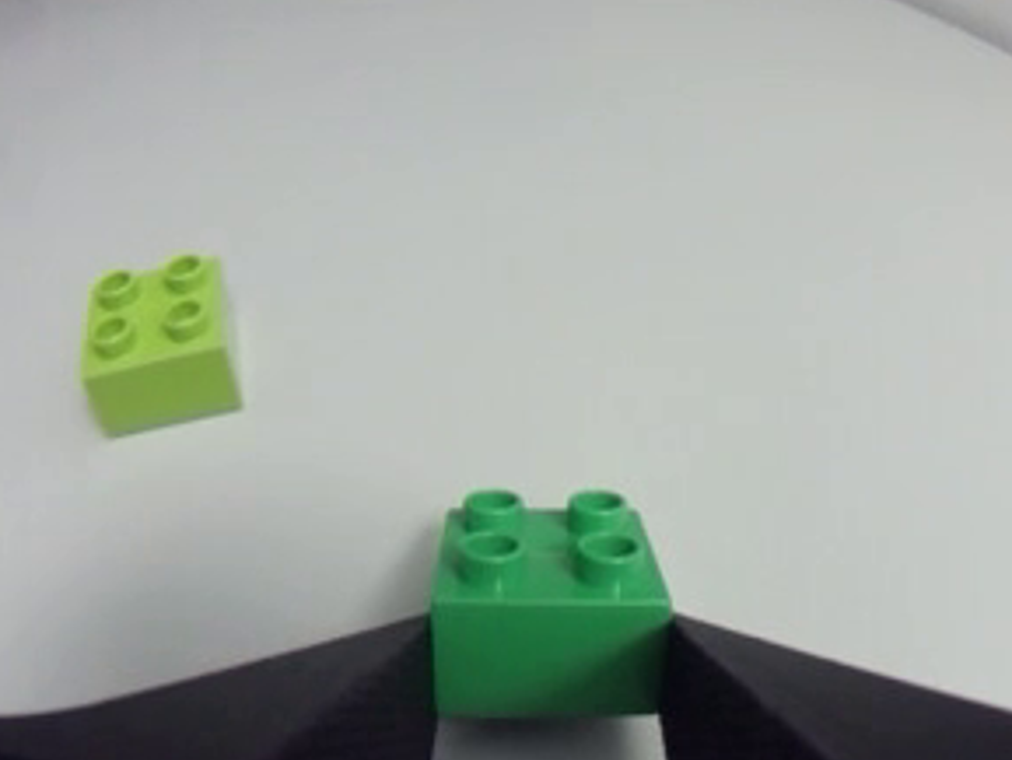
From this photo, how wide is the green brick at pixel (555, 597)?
approximately 3.2 centimeters
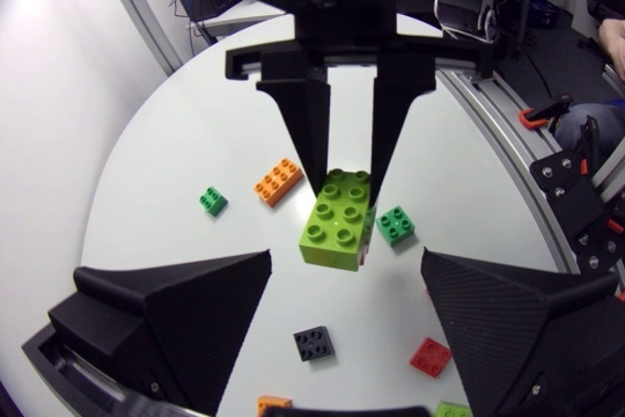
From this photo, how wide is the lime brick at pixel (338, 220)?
approximately 3.2 centimeters
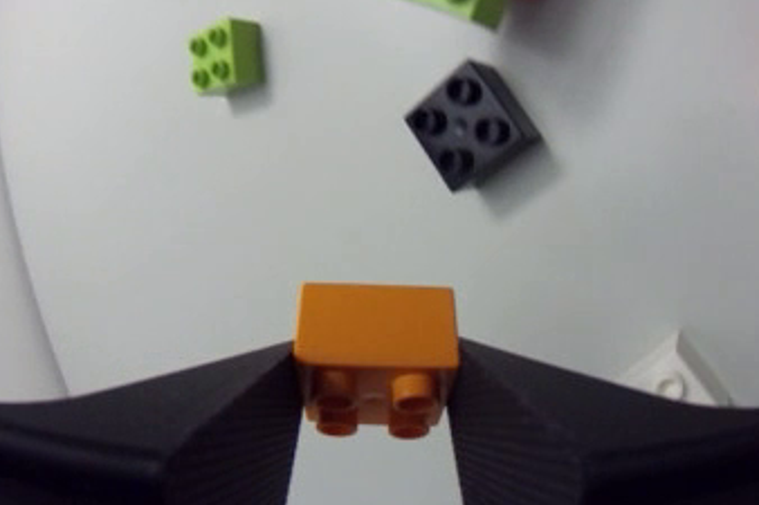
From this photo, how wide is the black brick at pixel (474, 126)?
approximately 3.4 centimeters
